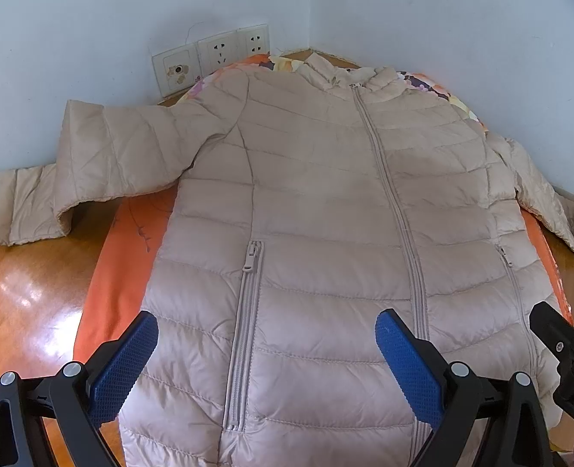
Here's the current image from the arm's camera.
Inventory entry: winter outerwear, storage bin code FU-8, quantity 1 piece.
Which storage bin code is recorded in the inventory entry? The recorded storage bin code is FU-8.
Please tell me the depth of the orange flowered cloth at (116, 269) as seen from the camera. No need to be exact. 20 cm
The spot at (349, 393): less than 8 cm from camera? nope
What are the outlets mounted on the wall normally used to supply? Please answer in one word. Electricity
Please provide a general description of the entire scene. A beige quilted garment with long zippers is spread out on an orange patterned cloth, which lies over a brown wooden surface. Pale bluish walls meet behind it, with electrical outlets mounted near the corner. Dark, perforated gripper parts are visible along the lower part of the view.
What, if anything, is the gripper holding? Nothing appears to be held.
